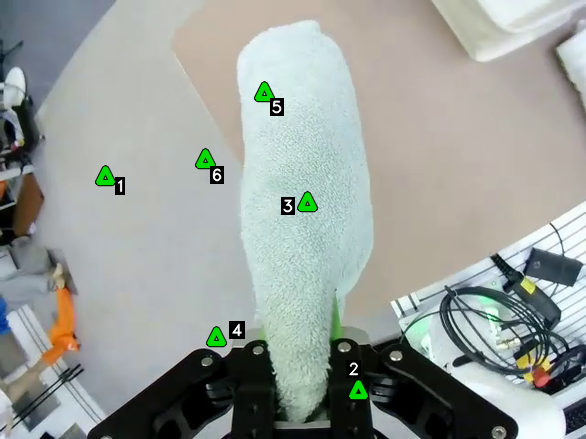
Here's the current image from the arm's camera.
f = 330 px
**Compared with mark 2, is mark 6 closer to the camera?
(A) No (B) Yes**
(A)

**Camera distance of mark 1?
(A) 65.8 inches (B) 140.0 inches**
(A)

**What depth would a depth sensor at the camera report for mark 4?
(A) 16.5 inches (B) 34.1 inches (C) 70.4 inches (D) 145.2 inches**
(C)

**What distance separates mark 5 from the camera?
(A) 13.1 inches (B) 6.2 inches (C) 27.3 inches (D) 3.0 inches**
(B)

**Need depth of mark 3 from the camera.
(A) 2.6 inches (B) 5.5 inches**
(B)

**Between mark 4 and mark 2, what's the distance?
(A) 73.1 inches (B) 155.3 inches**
(A)

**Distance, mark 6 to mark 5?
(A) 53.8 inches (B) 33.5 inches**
(A)

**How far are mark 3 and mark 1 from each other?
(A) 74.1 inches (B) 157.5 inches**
(A)

